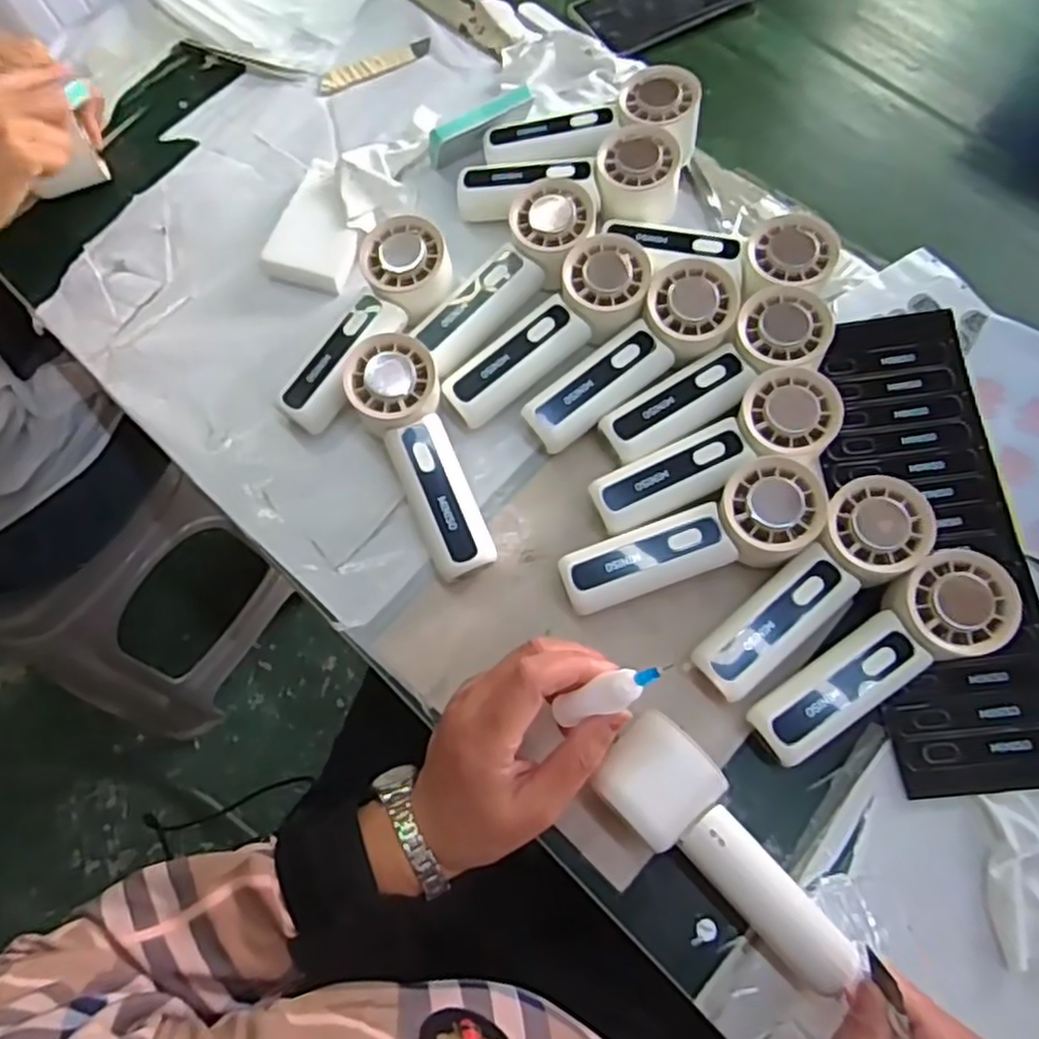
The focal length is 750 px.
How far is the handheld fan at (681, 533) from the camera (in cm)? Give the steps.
Edges: (573, 608), (822, 484)
True size parallel to the image plane ≈ 16.6 cm
Size in pixels = sqrt((822 - 573)^2 + (608 - 484)^2) = 278 px
Depth = focal length * true size / size in pixels = 750 * 16.6 / 278 = 44.8 cm
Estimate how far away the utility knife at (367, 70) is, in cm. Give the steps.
Edges: (318, 86), (430, 45)
True size parallel to the image plane ≈ 9.8 cm
Size in pixels = sqrt((430 - 318)^2 + (86 - 45)^2) = 119 px
Depth = focal length * true size / size in pixels = 750 * 9.8 / 119 = 61.8 cm
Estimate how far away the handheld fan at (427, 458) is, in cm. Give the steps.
Edges: (369, 337), (484, 566)
True size parallel to the image plane ≈ 16.0 cm
Size in pixels = sqrt((484 - 369)^2 + (566 - 337)^2) = 256 px
Depth = focal length * true size / size in pixels = 750 * 16.0 / 256 = 46.9 cm
